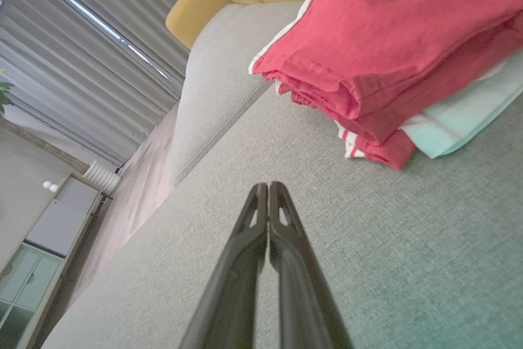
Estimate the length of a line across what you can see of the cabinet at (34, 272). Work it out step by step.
Physical size ≈ 36.6 cm
Edge pixels: (11, 258), (57, 287)
Apparent size = √((57 - 11)² + (287 - 258)²) = 54 px
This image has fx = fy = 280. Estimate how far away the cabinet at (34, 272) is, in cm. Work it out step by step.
Depth = focal length × physical size / apparent size = 280 × 36.6 / 54 = 189.8 cm
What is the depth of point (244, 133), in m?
0.350
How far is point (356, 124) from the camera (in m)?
0.148
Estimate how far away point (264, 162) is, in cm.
26.4
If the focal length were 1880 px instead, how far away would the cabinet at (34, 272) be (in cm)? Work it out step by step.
Depth = focal length × physical size / apparent size = 1880 × 36.6 / 54 = 1274.2 cm
